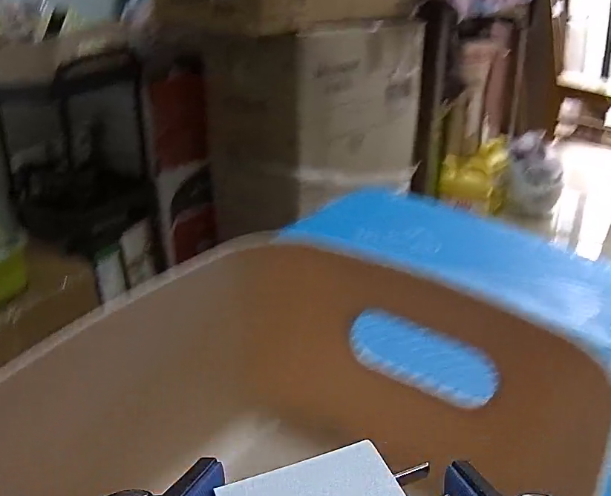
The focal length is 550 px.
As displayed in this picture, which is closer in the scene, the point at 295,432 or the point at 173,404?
the point at 173,404

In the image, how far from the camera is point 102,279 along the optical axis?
107.8cm

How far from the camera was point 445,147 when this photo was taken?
1.50 m

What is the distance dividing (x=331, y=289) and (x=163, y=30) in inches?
32.58

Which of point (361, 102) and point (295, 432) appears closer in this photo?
point (295, 432)

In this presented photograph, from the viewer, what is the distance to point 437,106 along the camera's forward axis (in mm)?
1271

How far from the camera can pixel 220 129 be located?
1073 mm

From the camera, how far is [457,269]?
0.50 metres

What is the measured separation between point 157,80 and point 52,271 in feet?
1.36

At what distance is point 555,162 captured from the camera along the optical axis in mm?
1672

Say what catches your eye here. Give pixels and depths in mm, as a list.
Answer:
- bin [162,374]: 262 mm

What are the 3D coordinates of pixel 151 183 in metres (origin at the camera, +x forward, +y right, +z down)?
(1.103, -0.312, -0.138)

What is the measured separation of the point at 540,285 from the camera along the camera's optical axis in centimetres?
47.2

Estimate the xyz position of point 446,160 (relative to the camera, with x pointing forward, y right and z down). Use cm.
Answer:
(149.2, 38.3, -25.0)

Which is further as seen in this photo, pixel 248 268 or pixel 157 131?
pixel 157 131

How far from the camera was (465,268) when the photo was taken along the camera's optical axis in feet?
1.63

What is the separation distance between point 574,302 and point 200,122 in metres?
0.86

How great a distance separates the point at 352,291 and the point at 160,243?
3.130 feet
